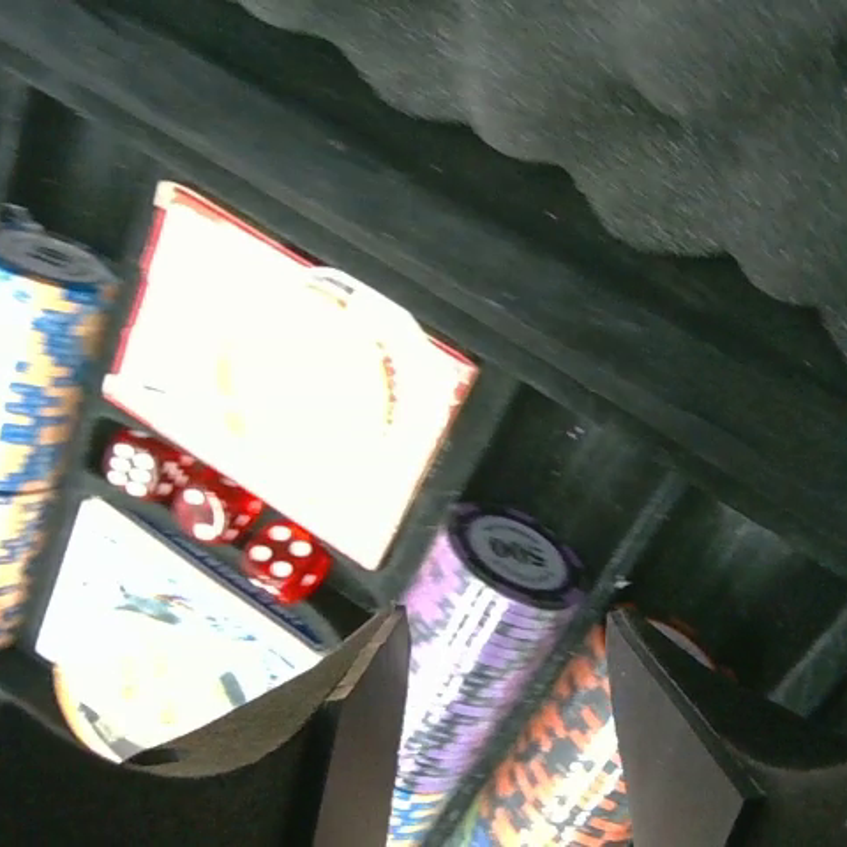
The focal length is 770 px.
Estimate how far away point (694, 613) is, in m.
0.203
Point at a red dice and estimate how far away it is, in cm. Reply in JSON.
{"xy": [284, 563], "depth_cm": 21.5}
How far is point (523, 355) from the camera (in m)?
0.161
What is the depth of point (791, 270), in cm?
11.6
